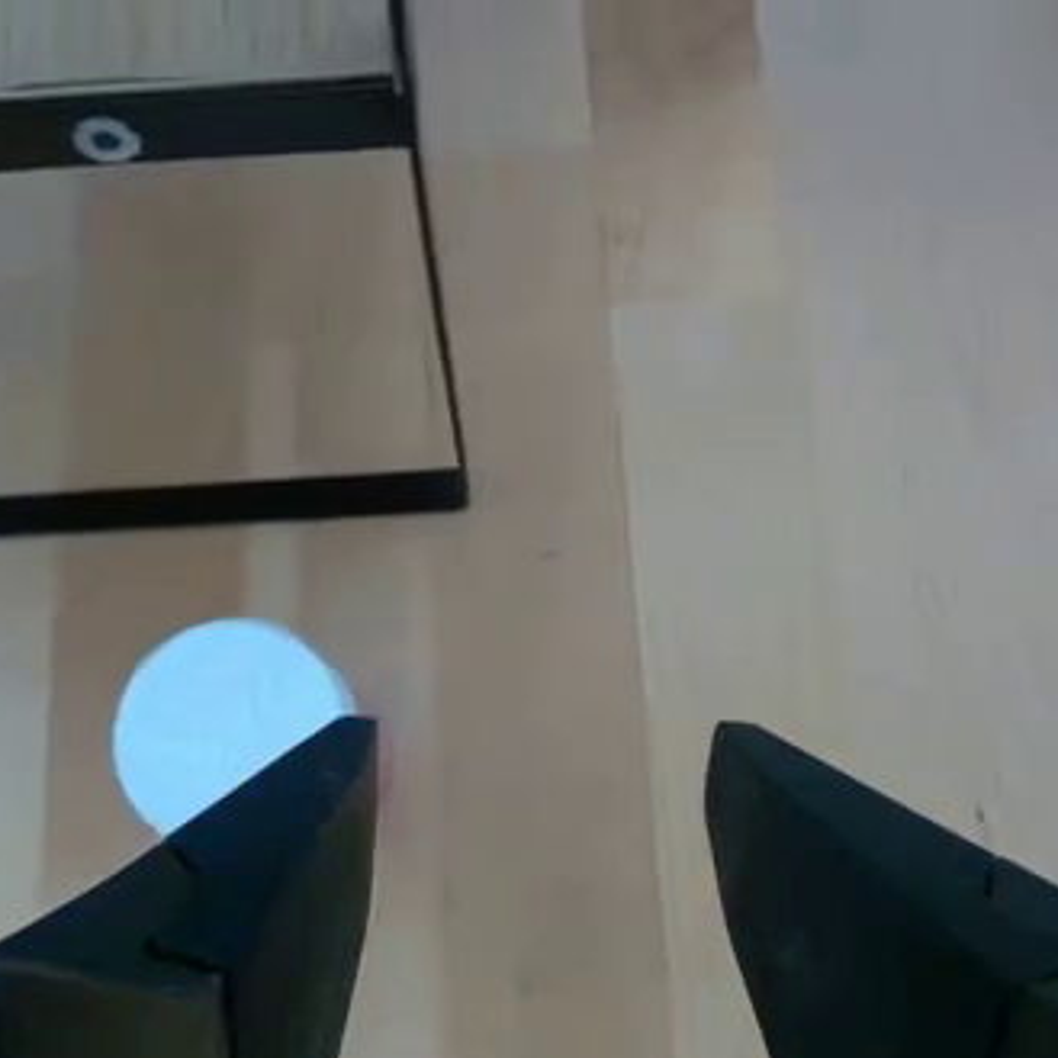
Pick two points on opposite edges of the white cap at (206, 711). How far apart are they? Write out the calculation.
Actual size ~ 3.6 cm
Endpoints: (116, 770), (307, 646)
Size in the image = sqrt((307 - 116)**2 + (770 - 646)**2) = 228 px
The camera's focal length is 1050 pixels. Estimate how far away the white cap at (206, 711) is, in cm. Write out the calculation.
Distance from the camera = focal length * actual size / size in the image = 1050 * 3.6 / 228 = 16.6 cm
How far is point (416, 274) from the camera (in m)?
0.269
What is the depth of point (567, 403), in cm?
26.0
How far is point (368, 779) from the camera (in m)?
0.096
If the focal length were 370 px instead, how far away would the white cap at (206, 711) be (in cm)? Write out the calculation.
Distance from the camera = focal length * actual size / size in the image = 370 * 3.6 / 228 = 5.8 cm
